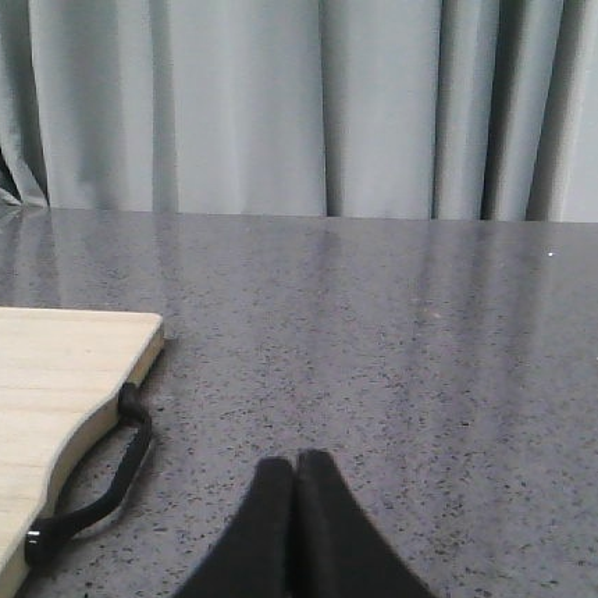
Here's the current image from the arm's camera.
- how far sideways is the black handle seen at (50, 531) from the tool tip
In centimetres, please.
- 8.3 cm to the left, more or less.
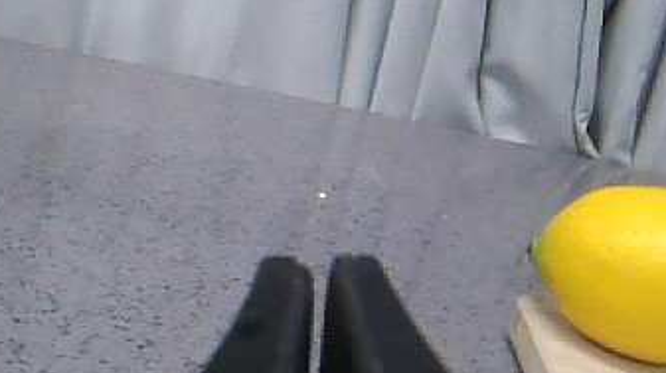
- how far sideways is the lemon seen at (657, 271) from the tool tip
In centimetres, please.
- 12.6 cm to the right, more or less.
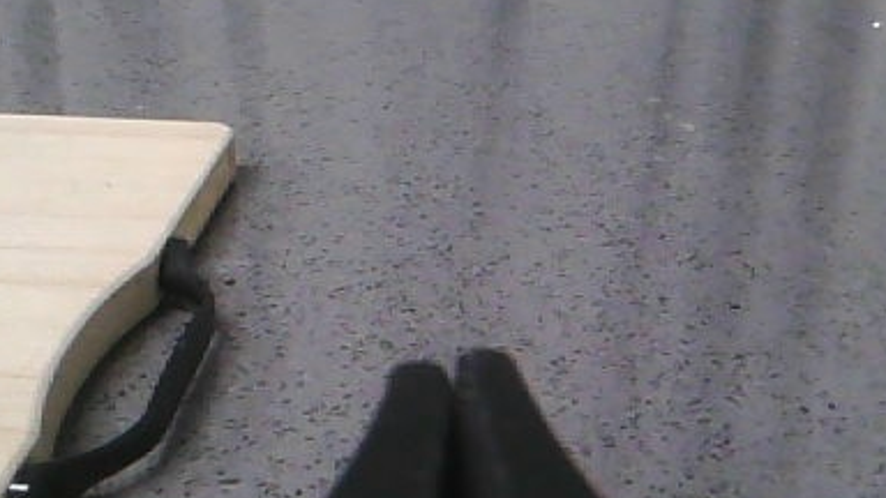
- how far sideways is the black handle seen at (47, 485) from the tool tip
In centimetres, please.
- 8.3 cm to the left, more or less.
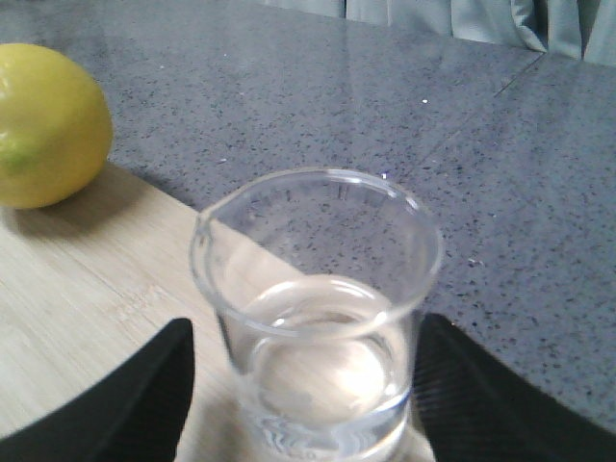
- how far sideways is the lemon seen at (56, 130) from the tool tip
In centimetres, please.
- 9.2 cm to the left, more or less.
